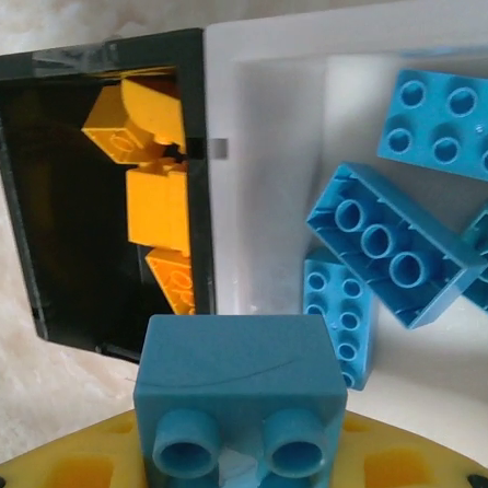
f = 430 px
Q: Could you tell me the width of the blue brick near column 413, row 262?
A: ~1.4 inches
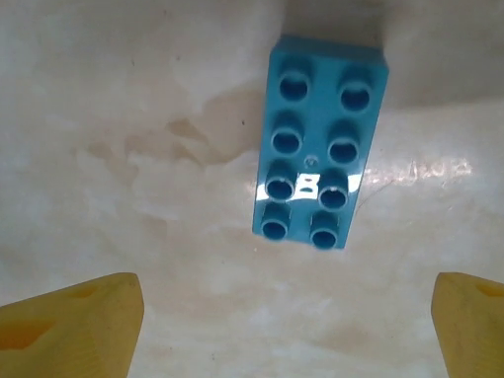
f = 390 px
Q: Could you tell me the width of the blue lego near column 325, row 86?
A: ~1.2 inches
